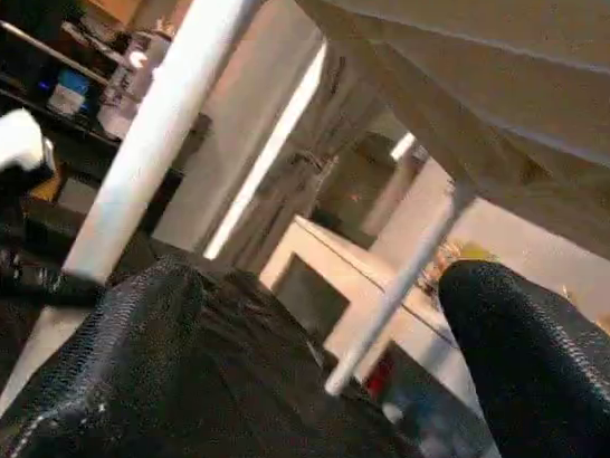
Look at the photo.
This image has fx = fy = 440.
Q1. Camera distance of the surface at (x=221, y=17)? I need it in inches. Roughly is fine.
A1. Around 11 inches.

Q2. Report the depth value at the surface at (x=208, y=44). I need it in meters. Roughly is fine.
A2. It's roughly 0.29 meters from the lens.

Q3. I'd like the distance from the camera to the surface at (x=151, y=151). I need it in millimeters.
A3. 297 millimeters from the camera.

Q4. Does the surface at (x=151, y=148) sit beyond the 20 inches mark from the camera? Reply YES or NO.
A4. NO

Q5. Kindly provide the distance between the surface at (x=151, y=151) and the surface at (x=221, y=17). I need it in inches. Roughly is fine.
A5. My estimate is 4 inches.

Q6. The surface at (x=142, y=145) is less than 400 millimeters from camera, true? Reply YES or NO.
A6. YES

